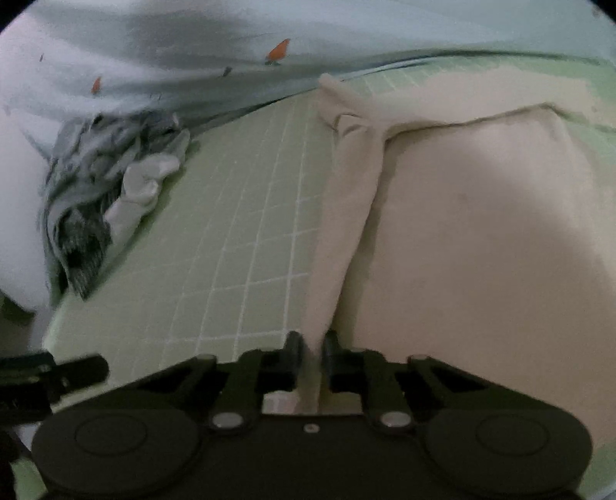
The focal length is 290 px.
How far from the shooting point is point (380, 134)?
0.28 m

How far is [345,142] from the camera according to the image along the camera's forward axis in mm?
284

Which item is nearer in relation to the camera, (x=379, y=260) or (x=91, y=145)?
(x=379, y=260)

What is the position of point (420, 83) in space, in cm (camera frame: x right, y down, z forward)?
(18.5, -32.0, 40.3)

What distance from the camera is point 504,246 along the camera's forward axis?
6.91 inches

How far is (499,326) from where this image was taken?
0.478 feet

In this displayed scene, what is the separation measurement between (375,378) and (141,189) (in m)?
0.49

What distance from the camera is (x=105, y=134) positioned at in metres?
0.39

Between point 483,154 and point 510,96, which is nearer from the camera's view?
point 483,154

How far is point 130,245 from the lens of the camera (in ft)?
1.30

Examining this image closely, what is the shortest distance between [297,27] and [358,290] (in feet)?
1.70

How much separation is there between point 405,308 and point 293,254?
11.0 cm

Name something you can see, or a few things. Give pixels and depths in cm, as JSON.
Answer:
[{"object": "garment", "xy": [481, 231], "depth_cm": 19.1}]

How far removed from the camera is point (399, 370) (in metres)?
0.08

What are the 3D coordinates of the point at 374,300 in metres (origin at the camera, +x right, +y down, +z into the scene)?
(0.040, 0.023, 0.191)

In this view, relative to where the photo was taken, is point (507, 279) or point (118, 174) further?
point (118, 174)

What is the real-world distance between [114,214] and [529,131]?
22.93 inches

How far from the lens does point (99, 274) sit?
0.36 metres
